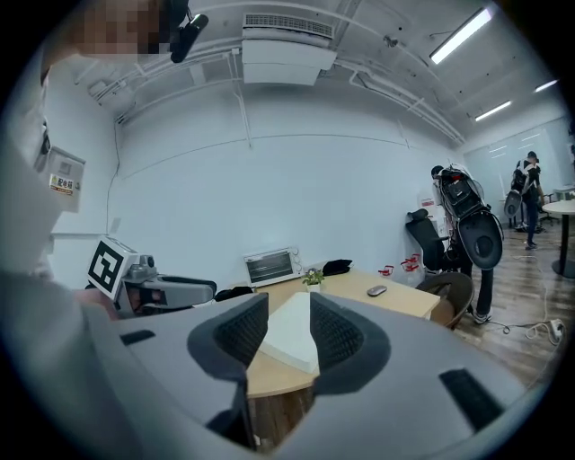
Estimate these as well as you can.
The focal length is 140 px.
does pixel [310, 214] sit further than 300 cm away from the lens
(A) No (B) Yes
(A)

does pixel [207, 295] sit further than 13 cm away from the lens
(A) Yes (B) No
(A)

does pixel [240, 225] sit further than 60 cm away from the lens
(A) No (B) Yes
(B)

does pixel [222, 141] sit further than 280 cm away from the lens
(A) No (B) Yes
(A)

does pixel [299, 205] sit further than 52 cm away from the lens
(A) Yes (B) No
(A)

